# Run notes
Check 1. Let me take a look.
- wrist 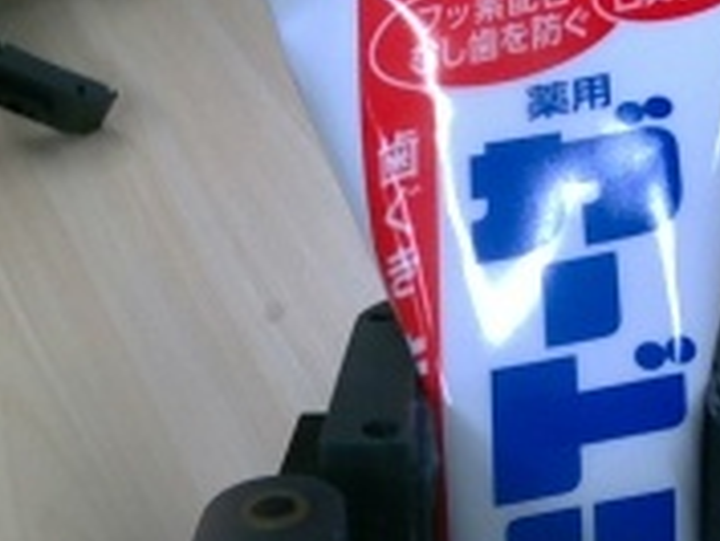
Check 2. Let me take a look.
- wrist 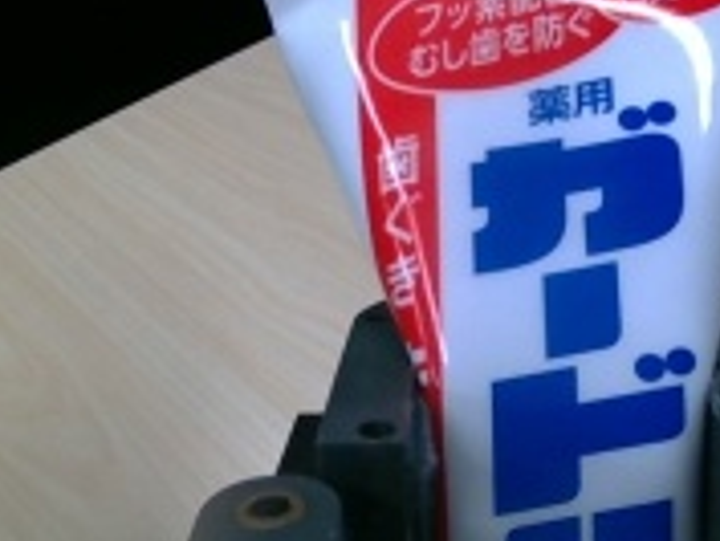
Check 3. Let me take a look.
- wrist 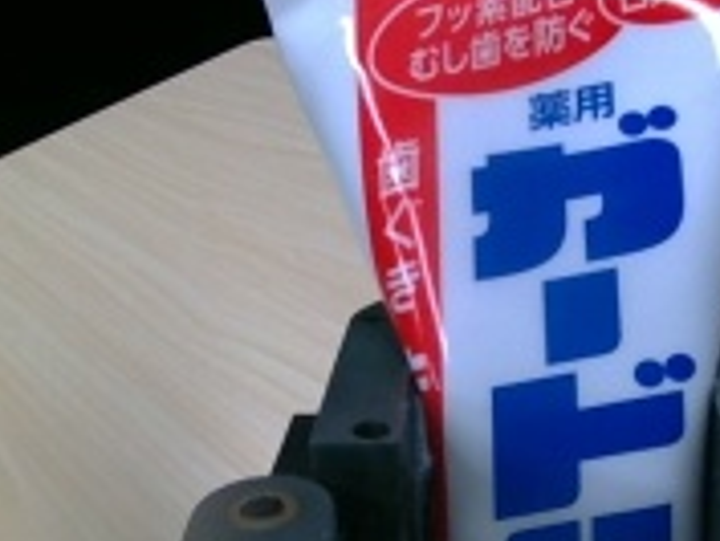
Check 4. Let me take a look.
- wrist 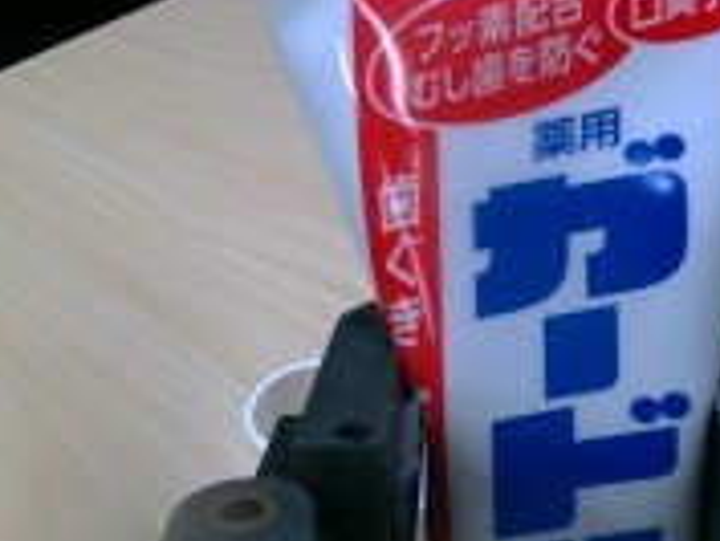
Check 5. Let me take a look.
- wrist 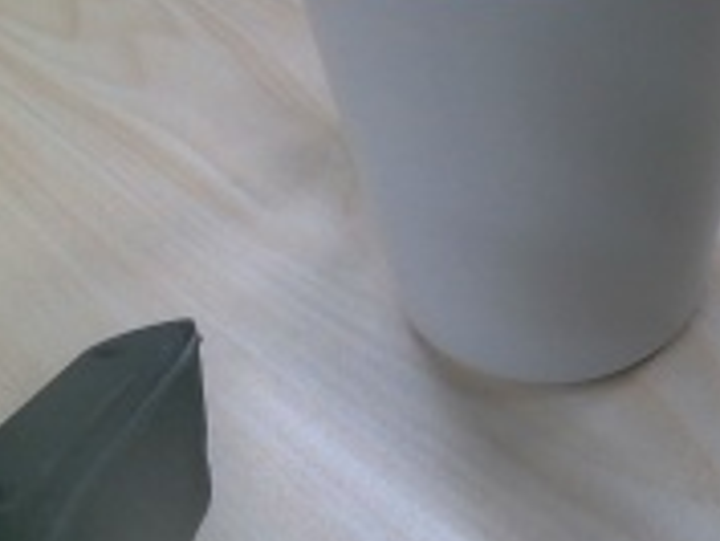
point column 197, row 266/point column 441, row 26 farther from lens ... point column 197, row 266
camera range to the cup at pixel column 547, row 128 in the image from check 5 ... 12.1 cm
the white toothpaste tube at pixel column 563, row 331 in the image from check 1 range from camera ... 8.3 cm
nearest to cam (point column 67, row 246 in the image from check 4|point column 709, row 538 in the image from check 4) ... point column 709, row 538 in the image from check 4
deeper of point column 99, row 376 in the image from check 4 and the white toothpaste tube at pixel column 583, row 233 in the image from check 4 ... point column 99, row 376 in the image from check 4
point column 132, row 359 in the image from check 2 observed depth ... 43.7 cm
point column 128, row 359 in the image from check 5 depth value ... 8.8 cm
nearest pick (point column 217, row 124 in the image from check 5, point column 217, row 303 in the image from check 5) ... point column 217, row 303 in the image from check 5
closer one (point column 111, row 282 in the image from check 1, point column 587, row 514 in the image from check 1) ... point column 587, row 514 in the image from check 1
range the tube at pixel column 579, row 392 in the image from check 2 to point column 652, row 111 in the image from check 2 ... 2.7 cm
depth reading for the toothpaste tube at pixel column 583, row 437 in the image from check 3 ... 8.4 cm
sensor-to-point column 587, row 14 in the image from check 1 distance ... 8.1 cm
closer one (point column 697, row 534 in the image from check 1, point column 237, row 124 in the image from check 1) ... point column 697, row 534 in the image from check 1
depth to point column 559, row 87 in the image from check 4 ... 7.5 cm
